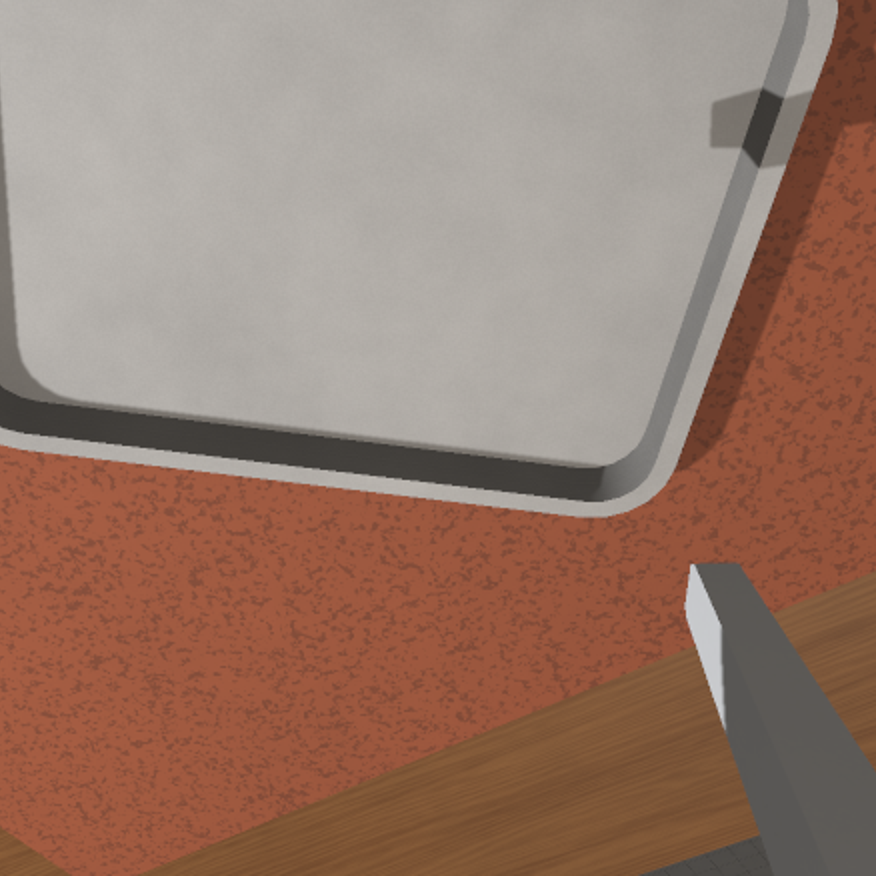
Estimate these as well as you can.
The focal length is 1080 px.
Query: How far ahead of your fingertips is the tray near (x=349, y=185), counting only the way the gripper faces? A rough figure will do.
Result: Approx. 15 cm.
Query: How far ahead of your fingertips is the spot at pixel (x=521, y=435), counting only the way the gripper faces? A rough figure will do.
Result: Approx. 15 cm.
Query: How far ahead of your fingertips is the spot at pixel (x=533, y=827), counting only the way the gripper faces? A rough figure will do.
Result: Approx. 18 cm.
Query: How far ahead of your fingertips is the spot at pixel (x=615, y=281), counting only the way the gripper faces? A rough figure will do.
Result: Approx. 15 cm.
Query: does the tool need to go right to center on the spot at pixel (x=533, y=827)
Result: Yes.
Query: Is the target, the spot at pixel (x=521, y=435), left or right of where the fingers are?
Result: Right.
